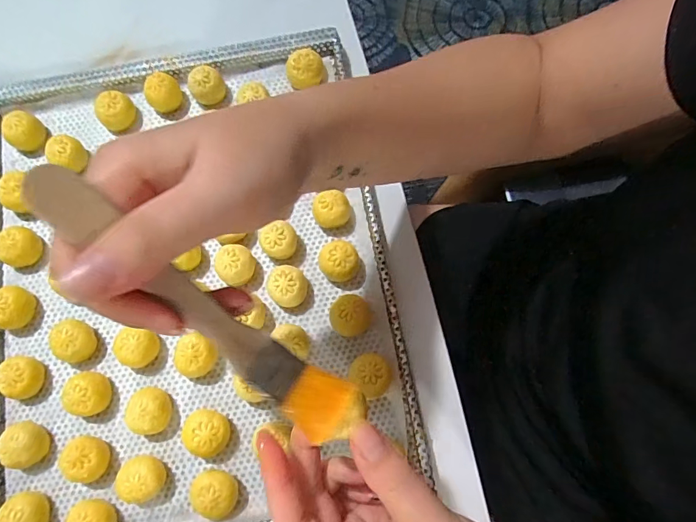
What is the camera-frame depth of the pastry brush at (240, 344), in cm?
15.4
